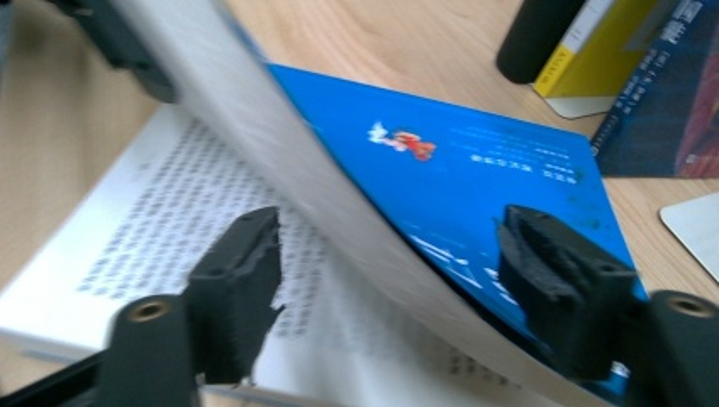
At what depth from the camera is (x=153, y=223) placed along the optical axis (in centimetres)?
16.4

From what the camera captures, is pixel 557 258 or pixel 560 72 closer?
pixel 557 258

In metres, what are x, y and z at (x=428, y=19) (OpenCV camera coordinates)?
(0.063, -0.166, 0.332)

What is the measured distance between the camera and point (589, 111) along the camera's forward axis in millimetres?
283

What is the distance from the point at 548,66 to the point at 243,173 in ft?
0.761

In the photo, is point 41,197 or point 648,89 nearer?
point 41,197

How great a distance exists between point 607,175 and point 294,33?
9.87 inches

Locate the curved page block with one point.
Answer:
[280,160]

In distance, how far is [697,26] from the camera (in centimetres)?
18.1

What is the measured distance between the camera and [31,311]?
0.133m

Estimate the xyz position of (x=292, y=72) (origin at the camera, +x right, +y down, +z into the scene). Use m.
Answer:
(-0.039, -0.078, 0.218)

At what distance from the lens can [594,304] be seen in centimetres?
6.5

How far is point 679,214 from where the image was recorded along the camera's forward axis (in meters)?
0.231

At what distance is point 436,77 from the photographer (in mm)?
283

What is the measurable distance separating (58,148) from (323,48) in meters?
0.184

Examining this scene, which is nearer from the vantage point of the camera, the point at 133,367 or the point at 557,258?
the point at 133,367

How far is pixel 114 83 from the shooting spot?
23.2cm

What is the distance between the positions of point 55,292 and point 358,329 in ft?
0.381
